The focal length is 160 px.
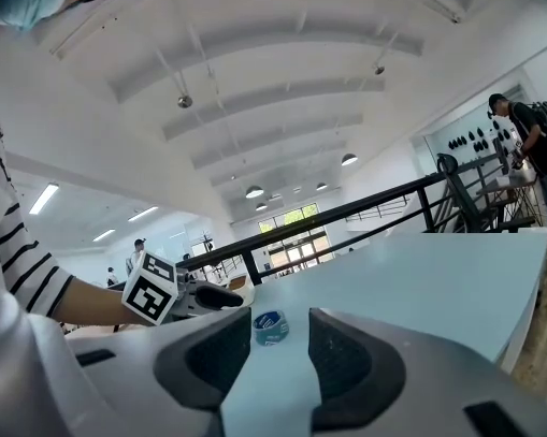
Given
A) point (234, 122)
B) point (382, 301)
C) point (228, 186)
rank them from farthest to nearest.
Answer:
1. point (228, 186)
2. point (234, 122)
3. point (382, 301)

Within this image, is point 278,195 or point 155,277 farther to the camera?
point 278,195

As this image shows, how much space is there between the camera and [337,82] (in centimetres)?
319.4

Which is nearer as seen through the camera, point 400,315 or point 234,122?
point 400,315

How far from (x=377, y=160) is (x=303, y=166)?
272.4 centimetres

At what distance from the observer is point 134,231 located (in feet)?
15.78

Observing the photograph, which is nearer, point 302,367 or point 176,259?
point 302,367

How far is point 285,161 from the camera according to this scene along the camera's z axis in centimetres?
554.2

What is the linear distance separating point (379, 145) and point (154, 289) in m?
6.37

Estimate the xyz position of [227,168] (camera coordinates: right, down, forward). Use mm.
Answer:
(-1508, -1659, 5111)

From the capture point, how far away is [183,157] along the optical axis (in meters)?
3.95

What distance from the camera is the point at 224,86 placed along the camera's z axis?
256.8 centimetres

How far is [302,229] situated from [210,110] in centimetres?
350.0

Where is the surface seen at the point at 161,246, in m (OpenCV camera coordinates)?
(-3.885, 0.940, 4.958)

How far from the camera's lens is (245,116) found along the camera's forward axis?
11.611 ft

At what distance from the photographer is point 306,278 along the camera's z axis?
28.71 inches

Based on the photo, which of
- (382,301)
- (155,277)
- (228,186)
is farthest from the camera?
(228,186)

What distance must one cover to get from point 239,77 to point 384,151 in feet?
15.74

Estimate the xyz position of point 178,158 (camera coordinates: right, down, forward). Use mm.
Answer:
(-2426, -1566, 3735)

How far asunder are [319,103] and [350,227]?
17.354 feet

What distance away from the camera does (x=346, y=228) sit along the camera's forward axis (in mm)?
7025

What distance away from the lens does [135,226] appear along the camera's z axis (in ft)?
15.90

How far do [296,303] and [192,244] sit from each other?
5.51 m
